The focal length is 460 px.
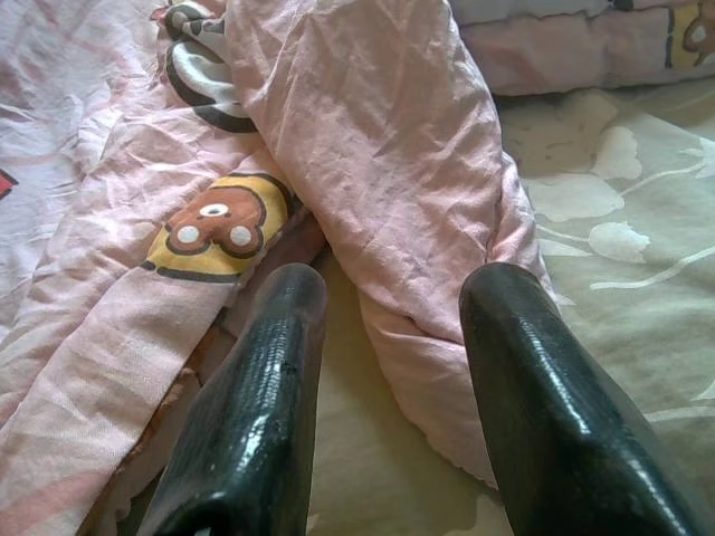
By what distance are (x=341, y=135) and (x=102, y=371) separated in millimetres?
147

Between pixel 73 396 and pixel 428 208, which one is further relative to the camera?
pixel 428 208

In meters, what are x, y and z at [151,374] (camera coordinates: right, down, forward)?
(-0.080, 0.042, 0.178)

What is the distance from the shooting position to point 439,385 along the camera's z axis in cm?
18.6

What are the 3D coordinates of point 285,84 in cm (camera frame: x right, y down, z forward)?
(-3.6, -9.5, 23.2)

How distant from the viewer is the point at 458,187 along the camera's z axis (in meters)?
0.215

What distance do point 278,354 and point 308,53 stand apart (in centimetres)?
20.3

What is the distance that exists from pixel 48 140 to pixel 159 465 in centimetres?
30.5

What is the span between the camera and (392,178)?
0.216 meters

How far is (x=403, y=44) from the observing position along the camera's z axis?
222 millimetres

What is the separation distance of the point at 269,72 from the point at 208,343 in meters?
0.147

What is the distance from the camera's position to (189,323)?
19.2cm

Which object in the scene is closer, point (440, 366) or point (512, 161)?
point (440, 366)

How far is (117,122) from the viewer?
33.2 cm

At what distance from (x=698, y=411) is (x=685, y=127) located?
0.192 metres

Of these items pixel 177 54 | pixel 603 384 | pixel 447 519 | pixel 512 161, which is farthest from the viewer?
pixel 177 54

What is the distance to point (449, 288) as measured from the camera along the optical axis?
0.198m

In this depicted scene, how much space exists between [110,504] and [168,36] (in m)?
0.334

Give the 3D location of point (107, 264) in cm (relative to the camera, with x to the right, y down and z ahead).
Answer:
(-11.5, -0.2, 21.0)

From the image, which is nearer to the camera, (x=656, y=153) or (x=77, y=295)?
(x=77, y=295)

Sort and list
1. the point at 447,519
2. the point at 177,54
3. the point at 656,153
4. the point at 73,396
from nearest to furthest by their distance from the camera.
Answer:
the point at 73,396 → the point at 447,519 → the point at 656,153 → the point at 177,54

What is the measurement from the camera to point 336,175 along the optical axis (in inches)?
8.42

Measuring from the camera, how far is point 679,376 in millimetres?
206
